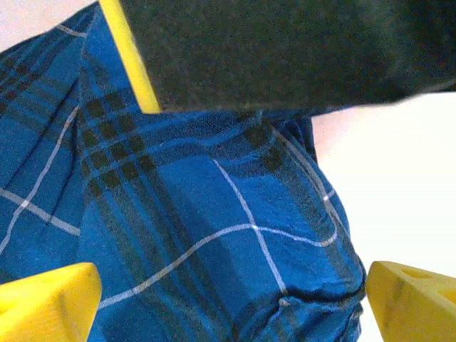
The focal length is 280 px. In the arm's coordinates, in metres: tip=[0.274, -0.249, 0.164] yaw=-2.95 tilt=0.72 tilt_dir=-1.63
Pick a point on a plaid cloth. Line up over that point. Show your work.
Plaid cloth: at (144, 209)
Spot straight below the gripper: (195, 254)
Gap right in the image ≈ -0.034 m
Gap up in the image ≈ 0.026 m
Image right, in the arm's axes = (cos(yaw), sin(yaw)) = (cos(-2.95), sin(-2.95)) = (-0.982, -0.190)
Image up, in the arm's axes = (-sin(yaw), cos(yaw)) = (0.190, -0.982)
Move = gap right * image right + gap up * image up = -0.034 * (-0.982, -0.190) + 0.026 * (0.190, -0.982) = (0.038, -0.019) m
New position = tip + move = (0.274, -0.249) + (0.038, -0.019) = (0.312, -0.268) m
Length of the move = sqrt(0.038^2 + (-0.019)^2) = 0.042 m
Lined up to begin with (within 0.02 m)? 0.042 >= 0.02, so no
